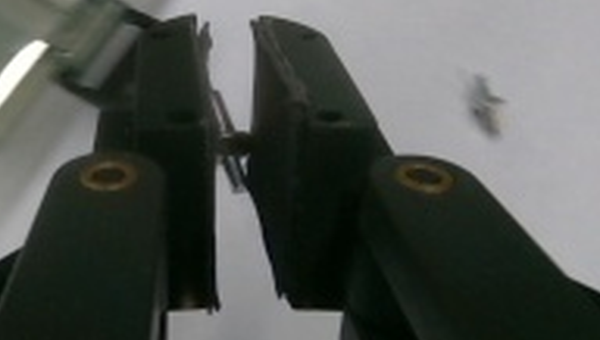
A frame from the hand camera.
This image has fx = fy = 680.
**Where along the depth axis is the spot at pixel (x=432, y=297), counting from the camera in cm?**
6.8 centimeters

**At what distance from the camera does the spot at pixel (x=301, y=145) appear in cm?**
8.9 centimeters

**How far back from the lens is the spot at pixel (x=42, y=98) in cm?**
18.3 centimeters

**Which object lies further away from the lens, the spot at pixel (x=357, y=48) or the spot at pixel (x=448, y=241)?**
the spot at pixel (x=357, y=48)

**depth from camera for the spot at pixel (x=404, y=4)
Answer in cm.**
22.4 centimeters

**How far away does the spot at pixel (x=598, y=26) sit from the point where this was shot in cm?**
24.7 centimeters

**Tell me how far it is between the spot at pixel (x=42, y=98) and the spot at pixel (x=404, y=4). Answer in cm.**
11.8 centimeters

